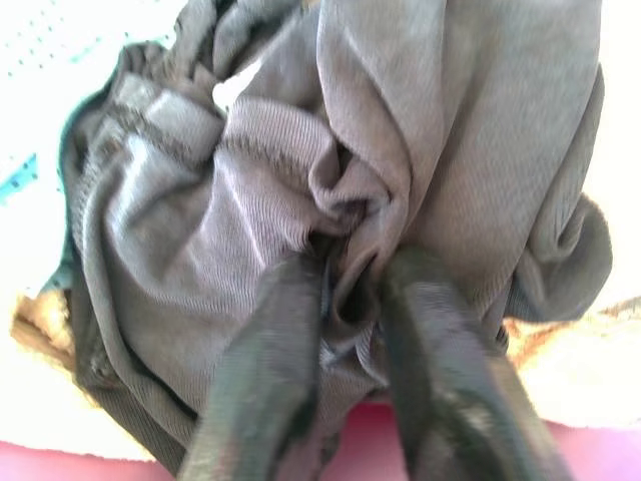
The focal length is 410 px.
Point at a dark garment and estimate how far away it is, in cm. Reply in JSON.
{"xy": [428, 124], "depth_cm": 8.5}
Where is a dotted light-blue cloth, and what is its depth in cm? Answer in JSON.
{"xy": [61, 45], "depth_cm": 13.4}
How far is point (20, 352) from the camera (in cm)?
12.2
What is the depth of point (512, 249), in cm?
8.8
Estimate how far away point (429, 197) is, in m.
0.09
